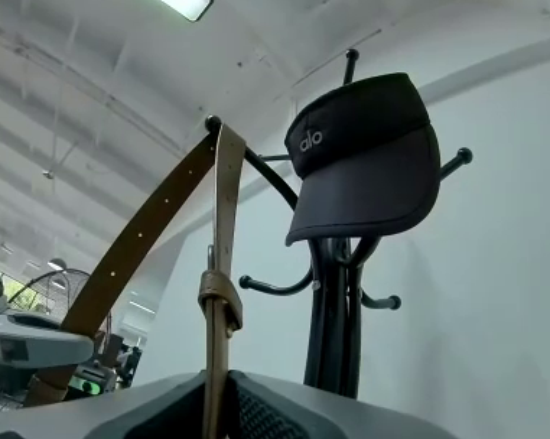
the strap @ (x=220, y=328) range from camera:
9.1 cm
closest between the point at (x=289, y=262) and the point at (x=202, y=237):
The point at (x=289, y=262)
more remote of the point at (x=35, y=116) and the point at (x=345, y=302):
The point at (x=35, y=116)
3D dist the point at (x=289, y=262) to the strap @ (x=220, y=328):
67.3 cm
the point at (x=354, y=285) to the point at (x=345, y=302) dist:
2.4 cm
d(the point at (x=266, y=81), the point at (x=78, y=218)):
420.7 cm
